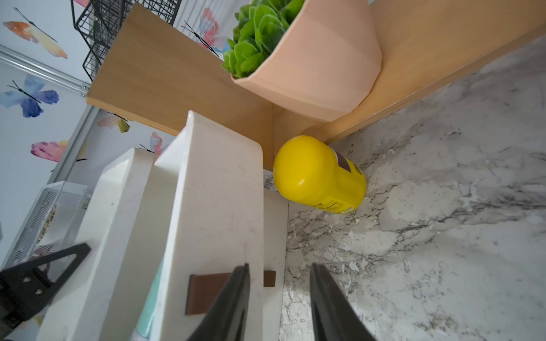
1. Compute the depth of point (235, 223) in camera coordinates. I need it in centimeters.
16.1 cm
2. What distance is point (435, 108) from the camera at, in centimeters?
22.7 cm
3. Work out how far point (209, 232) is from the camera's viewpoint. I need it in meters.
0.143 m
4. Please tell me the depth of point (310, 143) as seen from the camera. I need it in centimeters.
20.7 cm
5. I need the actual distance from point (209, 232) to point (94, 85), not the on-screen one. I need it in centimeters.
17.9 cm
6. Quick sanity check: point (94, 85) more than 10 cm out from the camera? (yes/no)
yes
